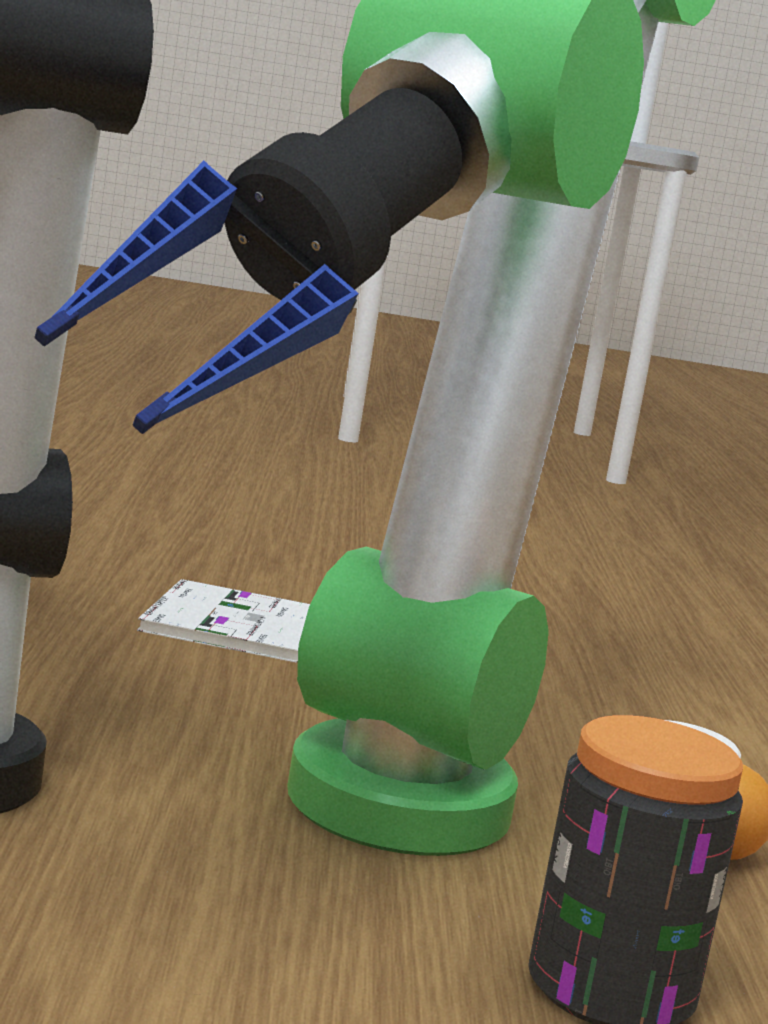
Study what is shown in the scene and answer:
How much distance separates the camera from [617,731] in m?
0.82

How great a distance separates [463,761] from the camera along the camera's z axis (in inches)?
38.77

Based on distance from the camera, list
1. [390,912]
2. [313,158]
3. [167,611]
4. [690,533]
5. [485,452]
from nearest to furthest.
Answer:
1. [313,158]
2. [390,912]
3. [485,452]
4. [167,611]
5. [690,533]

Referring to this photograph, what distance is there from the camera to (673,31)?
152.32 inches

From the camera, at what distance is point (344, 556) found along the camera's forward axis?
1011 millimetres

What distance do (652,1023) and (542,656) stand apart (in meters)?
0.28

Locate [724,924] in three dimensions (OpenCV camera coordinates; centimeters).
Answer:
(19.8, 24.0, 94.3)

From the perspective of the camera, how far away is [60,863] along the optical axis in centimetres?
88.5

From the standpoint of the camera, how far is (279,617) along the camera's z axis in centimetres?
135.5

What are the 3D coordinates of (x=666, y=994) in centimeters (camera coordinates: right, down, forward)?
(14.0, 23.8, 80.0)

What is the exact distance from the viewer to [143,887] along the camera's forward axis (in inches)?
34.40

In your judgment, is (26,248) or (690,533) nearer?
(26,248)

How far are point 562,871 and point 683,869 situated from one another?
0.06 meters

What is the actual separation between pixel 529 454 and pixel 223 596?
48.4 cm

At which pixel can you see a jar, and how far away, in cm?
[636, 871], 78.2 cm

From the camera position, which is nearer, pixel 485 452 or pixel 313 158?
pixel 313 158

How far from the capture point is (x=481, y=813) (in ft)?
3.20

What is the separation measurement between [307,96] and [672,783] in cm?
333.7
